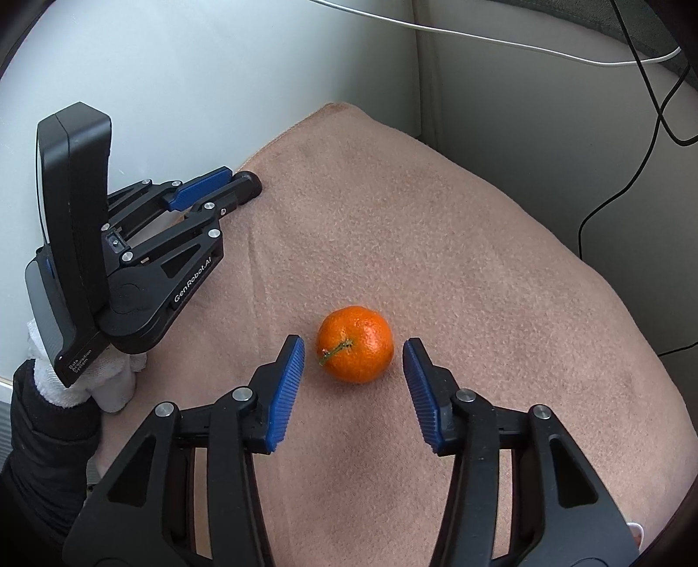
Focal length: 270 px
1. Depth estimate for the beige blanket seen at 479,262, please. Answer in a sentence.
The camera is separated from the beige blanket seen at 479,262 by 14.1 cm.
2. Depth estimate for the surface at 506,208, please. Answer in a sentence.
From the lens, the surface at 506,208 is about 15.0 cm away.
3. Of the surface at 292,189 and the tangerine seen at 355,343, which one is farther from the camera? Answer in a sentence.
Comparing the surface at 292,189 and the tangerine seen at 355,343, the more distant object is the surface at 292,189.
4. Let me know the depth of the surface at 491,83. Answer in a sentence.
The distance from the camera to the surface at 491,83 comes out to 19.8 cm.
5. the surface at 487,243 or the surface at 138,332 nearer to camera
Answer in a sentence.
Out of the surface at 487,243 and the surface at 138,332, closest to the camera is the surface at 138,332.
6. the depth at the surface at 421,86? Answer in a sentence.
The surface at 421,86 appears at a camera distance of 28.2 cm.
7. Please give distance of the tangerine seen at 355,343 from the beige blanket seen at 479,262. Answer in a sentence.
Measured point to point, the tangerine seen at 355,343 and the beige blanket seen at 479,262 are 8.5 cm apart.
8. What's the distance from my viewpoint to the surface at 399,261? Answer in a sentence.
The distance from the camera to the surface at 399,261 comes out to 15.2 cm.
